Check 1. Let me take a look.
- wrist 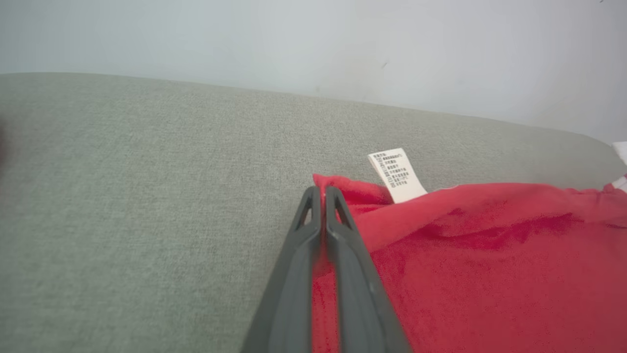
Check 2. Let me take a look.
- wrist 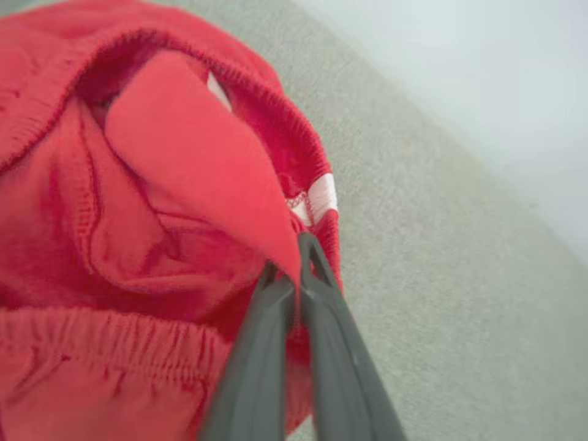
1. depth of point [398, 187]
Point [398, 187] sits about 23.2 centimeters away.
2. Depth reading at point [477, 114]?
Around 38.3 centimeters.
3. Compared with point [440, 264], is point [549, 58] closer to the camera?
nope
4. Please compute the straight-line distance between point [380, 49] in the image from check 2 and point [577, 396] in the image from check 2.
The distance is about 40.5 centimeters.
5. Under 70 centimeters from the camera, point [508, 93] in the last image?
yep
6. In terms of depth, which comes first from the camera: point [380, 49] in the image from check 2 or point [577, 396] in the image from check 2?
Closer: point [577, 396] in the image from check 2
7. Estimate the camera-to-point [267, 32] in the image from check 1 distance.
About 38.1 centimeters from the camera.
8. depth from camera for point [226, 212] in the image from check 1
15.2 centimeters, roughly.
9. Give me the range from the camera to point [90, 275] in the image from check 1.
Maybe 11.5 centimeters.
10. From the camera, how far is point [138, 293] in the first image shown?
It's roughly 11.4 centimeters from the lens.
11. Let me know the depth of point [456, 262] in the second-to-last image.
15.8 centimeters, roughly.
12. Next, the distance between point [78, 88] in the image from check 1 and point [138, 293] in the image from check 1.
Around 23.7 centimeters, point to point.
